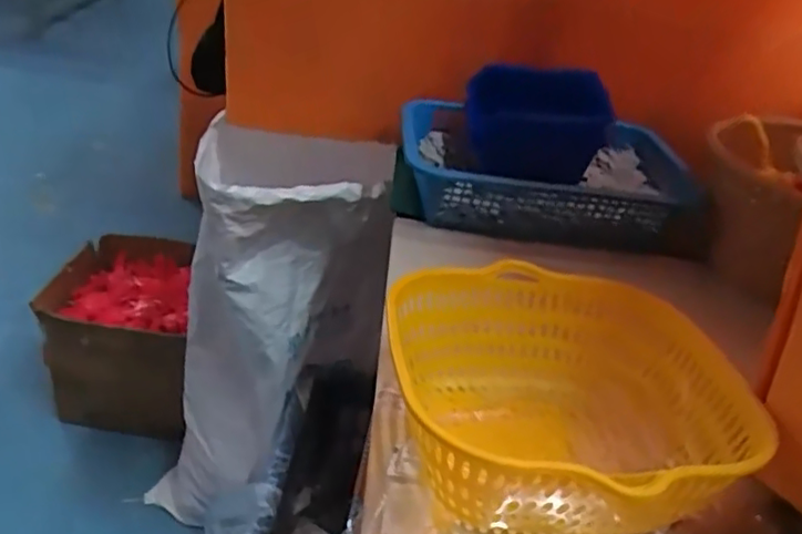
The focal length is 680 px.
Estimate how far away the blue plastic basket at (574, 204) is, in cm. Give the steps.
Edge pixels: (404, 161), (705, 195)
True size ≈ 30.9 cm
Size in the image = √((705 - 404)² + (195 - 161)²) = 303 px
Distance from the camera = focal length · true size / size in the image = 680 · 30.9 / 303 = 69.3 cm
